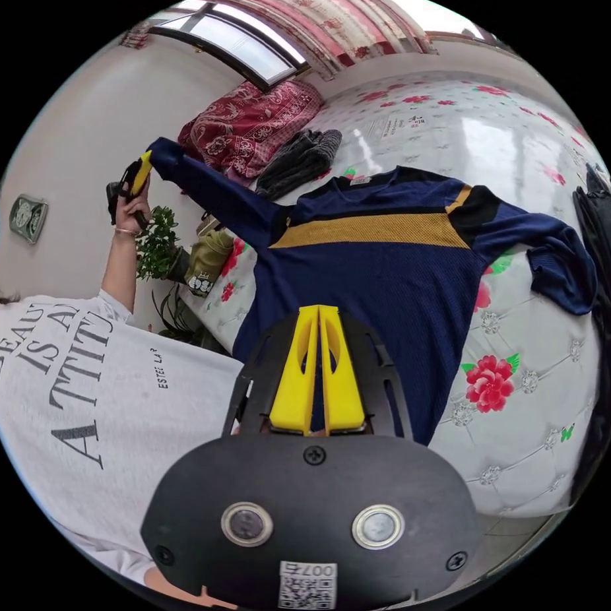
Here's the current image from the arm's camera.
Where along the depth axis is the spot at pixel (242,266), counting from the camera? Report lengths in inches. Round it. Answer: 32 in
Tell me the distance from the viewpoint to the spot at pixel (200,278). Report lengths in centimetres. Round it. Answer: 88 cm
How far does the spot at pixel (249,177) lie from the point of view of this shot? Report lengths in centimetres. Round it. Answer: 123 cm
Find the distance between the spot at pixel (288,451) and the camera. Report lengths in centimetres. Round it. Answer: 4 cm
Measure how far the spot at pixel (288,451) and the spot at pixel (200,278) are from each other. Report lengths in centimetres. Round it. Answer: 101 cm
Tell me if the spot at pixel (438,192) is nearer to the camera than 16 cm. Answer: nope
